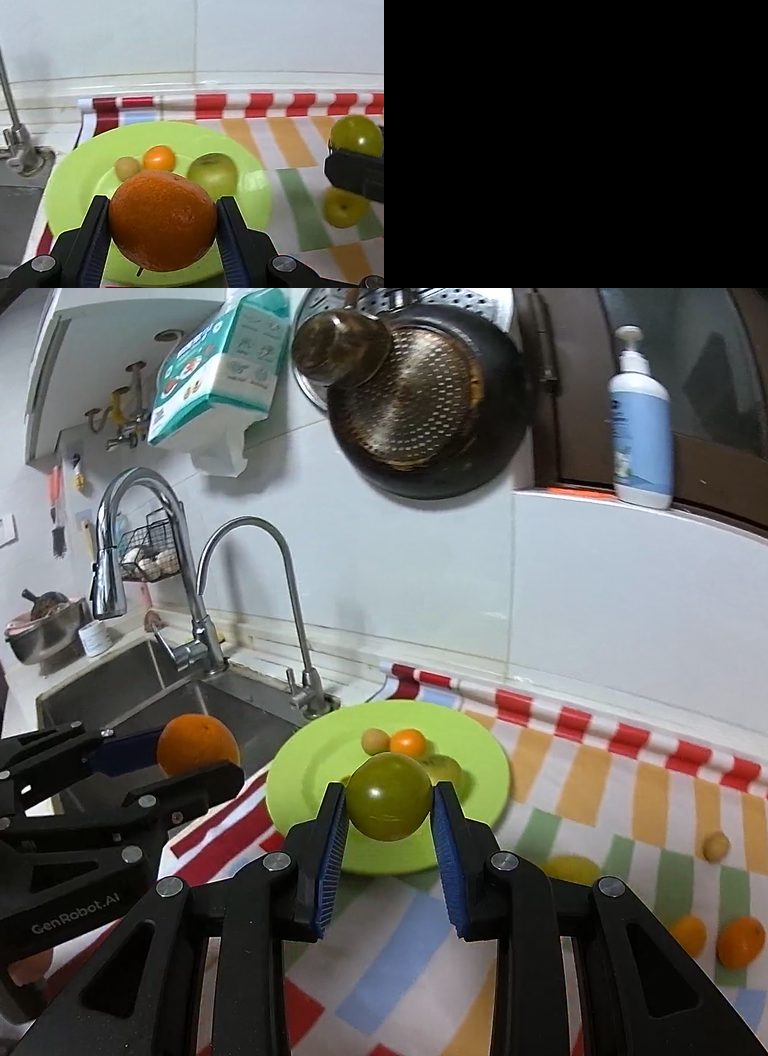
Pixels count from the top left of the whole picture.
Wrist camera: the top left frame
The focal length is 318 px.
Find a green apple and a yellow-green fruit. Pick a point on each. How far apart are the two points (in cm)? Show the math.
Green apple: pixel (212, 174), depth ≈ 28.3 cm
Yellow-green fruit: pixel (343, 207), depth ≈ 25.5 cm
Offset across the image ≈ 12.7 cm
Depth offset = 28.3 − 25.5 = 2.8 cm
Total distance = √(offset across the image² + depth offset²) = √(12.7² + 2.8²) = 13.0 cm
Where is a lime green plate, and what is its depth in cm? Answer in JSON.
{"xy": [73, 181], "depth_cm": 32.2}
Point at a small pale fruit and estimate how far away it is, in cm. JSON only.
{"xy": [127, 166], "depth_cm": 32.6}
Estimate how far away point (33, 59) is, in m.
0.408
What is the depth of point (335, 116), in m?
0.443
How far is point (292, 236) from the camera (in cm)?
27.0
